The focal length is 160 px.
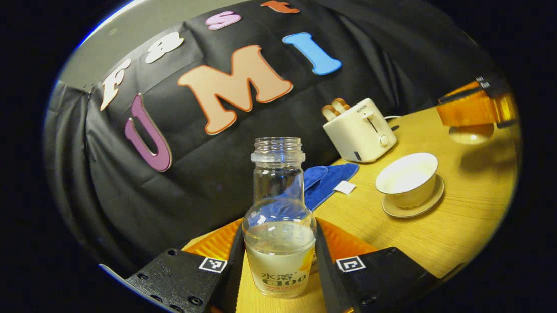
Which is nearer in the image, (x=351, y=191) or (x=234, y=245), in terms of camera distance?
(x=234, y=245)

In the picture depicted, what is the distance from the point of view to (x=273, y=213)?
0.10 m

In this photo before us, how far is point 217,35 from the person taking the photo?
47.5cm

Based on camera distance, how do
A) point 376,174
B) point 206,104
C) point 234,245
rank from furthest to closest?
1. point 206,104
2. point 376,174
3. point 234,245

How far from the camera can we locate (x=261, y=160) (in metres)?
0.10

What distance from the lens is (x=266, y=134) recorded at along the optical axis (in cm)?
52.2

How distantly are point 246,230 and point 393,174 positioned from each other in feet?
0.63

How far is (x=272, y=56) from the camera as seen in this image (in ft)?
1.68

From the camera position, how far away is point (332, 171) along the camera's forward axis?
0.47m

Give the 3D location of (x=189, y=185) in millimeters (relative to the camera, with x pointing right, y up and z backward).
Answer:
(-320, -120, -510)

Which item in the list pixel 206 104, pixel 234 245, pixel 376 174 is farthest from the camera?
pixel 206 104

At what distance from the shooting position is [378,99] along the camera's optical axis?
0.56 m

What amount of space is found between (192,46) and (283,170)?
0.76 metres

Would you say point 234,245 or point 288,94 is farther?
point 288,94

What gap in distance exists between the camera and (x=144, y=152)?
470 millimetres

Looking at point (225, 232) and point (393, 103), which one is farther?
point (393, 103)

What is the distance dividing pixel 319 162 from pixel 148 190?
2.307 ft

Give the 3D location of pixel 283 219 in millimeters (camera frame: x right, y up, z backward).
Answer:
(4, -49, -103)

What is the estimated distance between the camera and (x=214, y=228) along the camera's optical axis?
54.1cm

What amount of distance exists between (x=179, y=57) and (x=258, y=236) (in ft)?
2.55

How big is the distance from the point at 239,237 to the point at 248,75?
21.92 inches

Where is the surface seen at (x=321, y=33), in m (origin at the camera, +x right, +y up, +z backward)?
(0.205, 0.658, -0.528)

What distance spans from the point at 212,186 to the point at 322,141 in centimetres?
42.8
